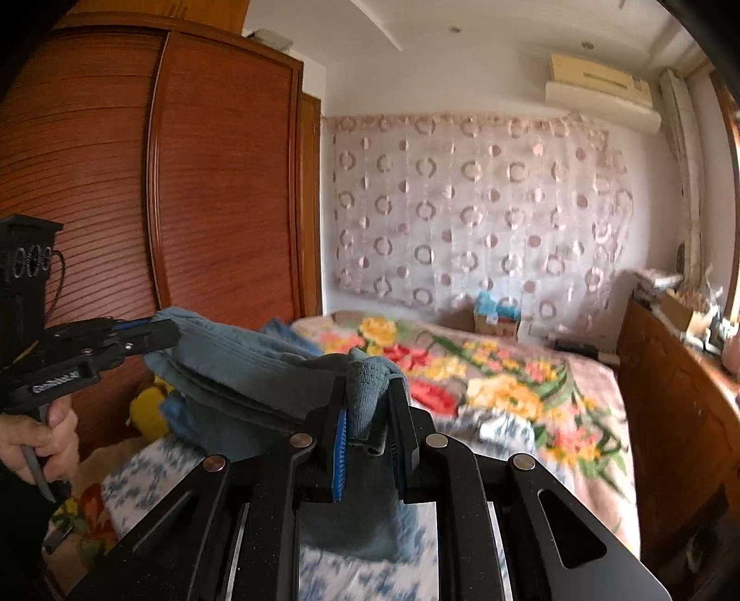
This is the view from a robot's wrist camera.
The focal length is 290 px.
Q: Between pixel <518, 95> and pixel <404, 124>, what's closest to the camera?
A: pixel <518, 95>
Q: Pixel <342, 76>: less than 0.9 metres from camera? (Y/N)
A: N
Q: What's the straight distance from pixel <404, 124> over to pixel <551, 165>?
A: 1.03 metres
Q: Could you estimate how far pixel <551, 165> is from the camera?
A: 1.43 metres
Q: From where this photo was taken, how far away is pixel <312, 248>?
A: 2.23 metres
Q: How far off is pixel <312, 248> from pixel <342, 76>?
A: 1.47 metres
